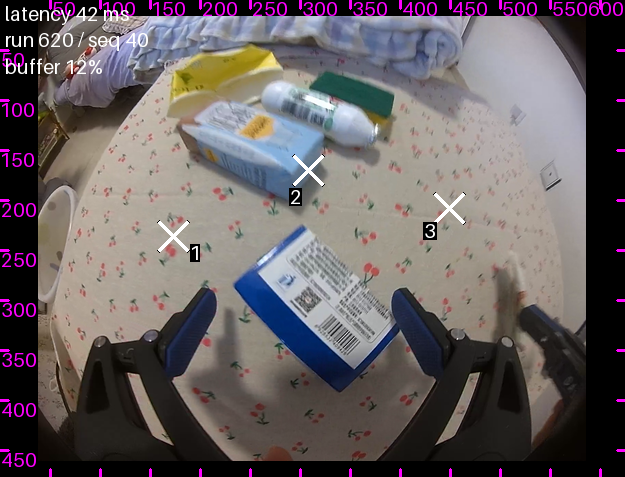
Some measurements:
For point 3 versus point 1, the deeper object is point 3.
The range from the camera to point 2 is 15.2 cm.
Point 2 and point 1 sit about 11.8 cm from each other.
